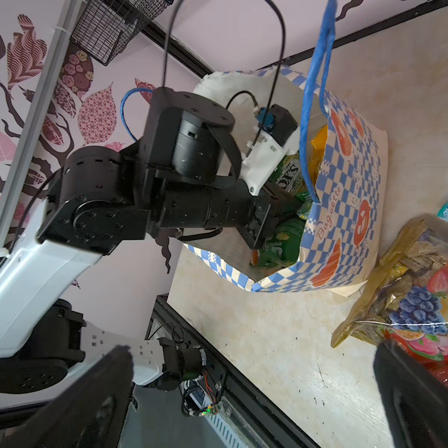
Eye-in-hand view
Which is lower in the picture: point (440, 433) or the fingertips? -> point (440, 433)
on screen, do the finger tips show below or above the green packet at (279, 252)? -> below
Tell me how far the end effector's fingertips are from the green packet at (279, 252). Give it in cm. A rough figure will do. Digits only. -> 24
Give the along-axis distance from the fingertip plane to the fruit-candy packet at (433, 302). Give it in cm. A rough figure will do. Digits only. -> 14
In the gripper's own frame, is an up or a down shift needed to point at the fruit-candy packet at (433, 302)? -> down
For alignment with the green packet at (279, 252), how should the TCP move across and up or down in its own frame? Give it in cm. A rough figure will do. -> right 3, then down 10
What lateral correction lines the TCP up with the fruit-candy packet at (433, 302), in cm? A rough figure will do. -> right 19
